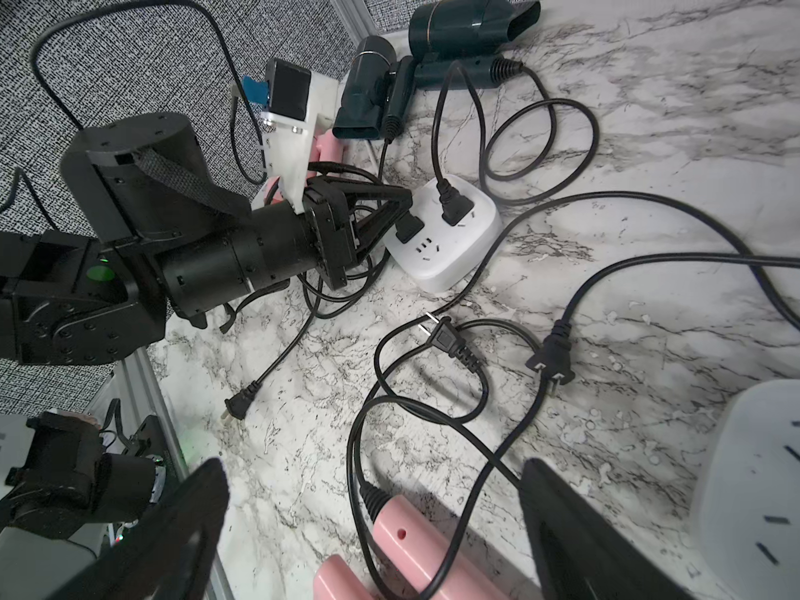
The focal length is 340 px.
Prompt: Would nudging the black plug at (549,361) a little to the right in the camera's view make the gap between the black plug at (549,361) and the gripper larger or smaller?
Response: larger

Prompt: If the screen darkens row by row starting at the top, which of the white power strip at (445,251) or the black plug at (549,361) goes dark first?
Response: the white power strip

